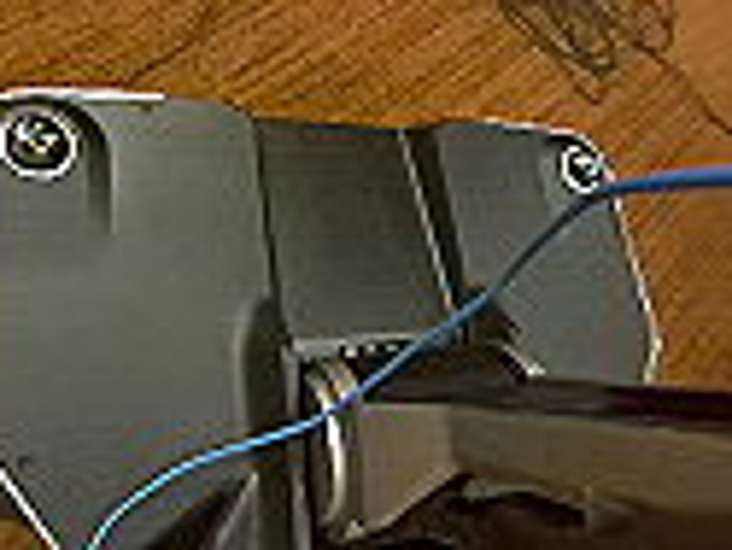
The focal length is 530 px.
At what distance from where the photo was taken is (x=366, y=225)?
523mm

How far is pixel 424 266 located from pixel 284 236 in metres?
0.147

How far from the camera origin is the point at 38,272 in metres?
0.373

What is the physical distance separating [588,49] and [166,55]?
0.764 metres

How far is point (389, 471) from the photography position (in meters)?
0.316

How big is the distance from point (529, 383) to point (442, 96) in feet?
1.997

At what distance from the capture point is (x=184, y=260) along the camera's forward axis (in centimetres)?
41.1

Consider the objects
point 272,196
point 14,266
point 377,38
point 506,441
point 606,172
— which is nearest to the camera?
point 506,441

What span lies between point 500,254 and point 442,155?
0.387 ft

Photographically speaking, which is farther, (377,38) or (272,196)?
(377,38)

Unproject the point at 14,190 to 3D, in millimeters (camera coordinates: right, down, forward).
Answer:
(-259, -63, 377)

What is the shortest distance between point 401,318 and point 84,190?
291 mm

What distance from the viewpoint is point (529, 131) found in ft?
2.017

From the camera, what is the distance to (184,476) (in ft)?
1.202

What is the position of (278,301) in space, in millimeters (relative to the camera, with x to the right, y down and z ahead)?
(-73, 22, 436)

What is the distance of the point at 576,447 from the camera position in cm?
20.8

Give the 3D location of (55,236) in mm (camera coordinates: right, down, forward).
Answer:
(-231, -28, 382)

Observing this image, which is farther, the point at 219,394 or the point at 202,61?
the point at 202,61

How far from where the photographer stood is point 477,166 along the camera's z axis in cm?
56.6

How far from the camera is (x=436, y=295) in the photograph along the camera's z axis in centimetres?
52.9

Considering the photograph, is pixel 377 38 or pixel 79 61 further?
pixel 377 38

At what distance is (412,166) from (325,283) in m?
0.179

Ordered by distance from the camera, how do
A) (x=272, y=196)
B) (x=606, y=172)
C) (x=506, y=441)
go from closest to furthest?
(x=506, y=441) → (x=272, y=196) → (x=606, y=172)
